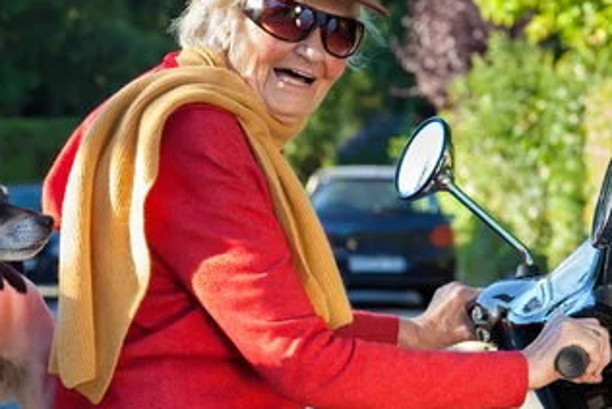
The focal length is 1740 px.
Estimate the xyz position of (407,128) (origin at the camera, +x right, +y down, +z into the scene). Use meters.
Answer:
(2.10, -1.56, 36.18)

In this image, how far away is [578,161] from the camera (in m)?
17.8

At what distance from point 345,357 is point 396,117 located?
142 ft

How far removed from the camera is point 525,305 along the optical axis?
2960mm

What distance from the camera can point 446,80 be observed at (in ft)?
95.3

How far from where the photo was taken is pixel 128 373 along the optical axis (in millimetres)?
2655

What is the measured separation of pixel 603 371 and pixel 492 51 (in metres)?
18.2

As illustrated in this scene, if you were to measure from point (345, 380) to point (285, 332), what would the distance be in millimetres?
123

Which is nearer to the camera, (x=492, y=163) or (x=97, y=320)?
(x=97, y=320)

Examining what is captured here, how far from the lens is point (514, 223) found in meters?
19.2

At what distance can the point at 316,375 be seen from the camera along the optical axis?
258 centimetres

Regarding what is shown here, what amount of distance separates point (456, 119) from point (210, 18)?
21.5 meters

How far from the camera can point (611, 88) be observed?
15.0 m

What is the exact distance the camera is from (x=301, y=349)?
2568 mm

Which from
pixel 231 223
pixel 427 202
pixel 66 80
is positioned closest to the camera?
pixel 231 223

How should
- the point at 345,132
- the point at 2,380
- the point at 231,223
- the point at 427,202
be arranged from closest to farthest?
the point at 231,223
the point at 2,380
the point at 427,202
the point at 345,132

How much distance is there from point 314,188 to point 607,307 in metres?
16.3

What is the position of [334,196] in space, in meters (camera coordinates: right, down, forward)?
(0.30, -0.08, 18.58)

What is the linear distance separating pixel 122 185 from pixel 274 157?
0.25 meters

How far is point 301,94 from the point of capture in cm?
300

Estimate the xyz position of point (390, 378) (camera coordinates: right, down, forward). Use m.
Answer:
(0.13, 0.26, 2.63)

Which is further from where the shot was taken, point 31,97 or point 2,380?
point 31,97

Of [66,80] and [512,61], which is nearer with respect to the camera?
[512,61]
